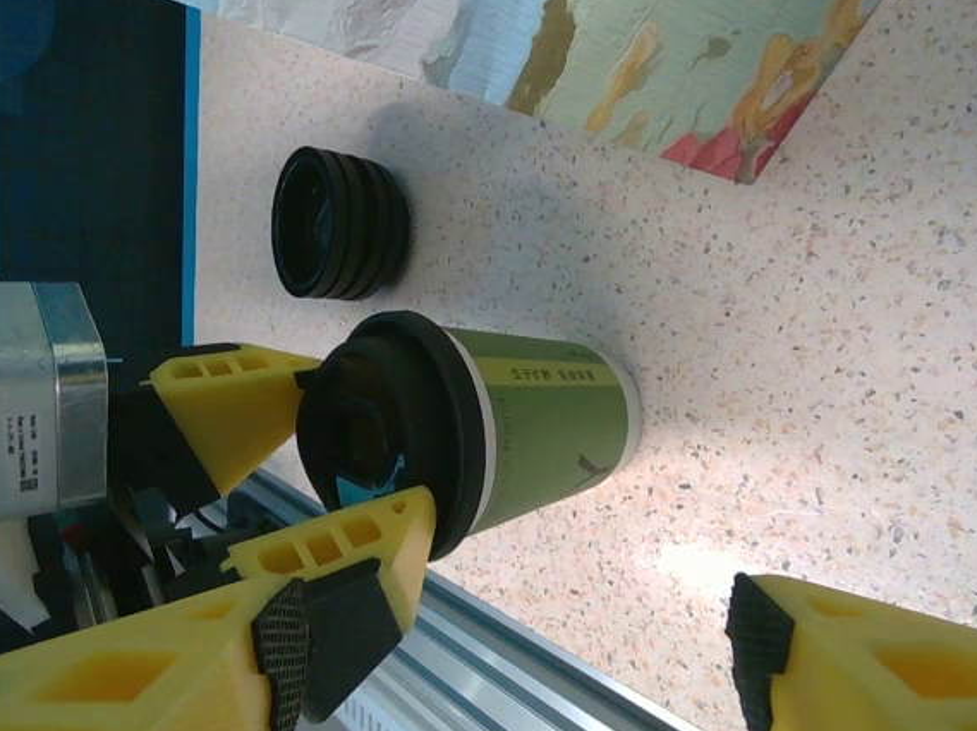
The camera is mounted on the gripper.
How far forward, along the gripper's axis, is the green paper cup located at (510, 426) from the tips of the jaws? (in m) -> 0.124 metres
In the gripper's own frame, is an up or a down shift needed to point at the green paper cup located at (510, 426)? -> down
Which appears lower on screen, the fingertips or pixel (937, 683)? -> pixel (937, 683)
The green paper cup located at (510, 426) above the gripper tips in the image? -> yes
